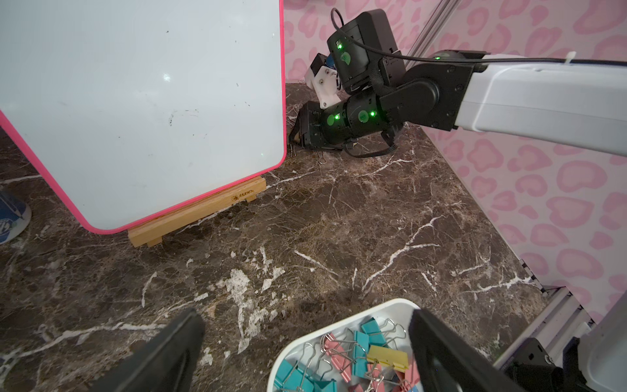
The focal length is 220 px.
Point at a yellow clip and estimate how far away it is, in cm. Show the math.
Position in the image: (388, 357)
Edge pixels: (369, 351), (408, 363)
Size in pixels = √((408 − 369)² + (363 − 351)²) = 41 px
Real size ≈ 5.3 cm
Depth = focal length × real size / size in pixels = 220 × 5.3 / 41 = 28.4 cm
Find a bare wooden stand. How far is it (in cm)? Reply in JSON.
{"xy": [147, 234], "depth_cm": 27.3}
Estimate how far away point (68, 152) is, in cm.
20.8
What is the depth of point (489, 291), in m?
0.46
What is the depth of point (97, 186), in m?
0.23
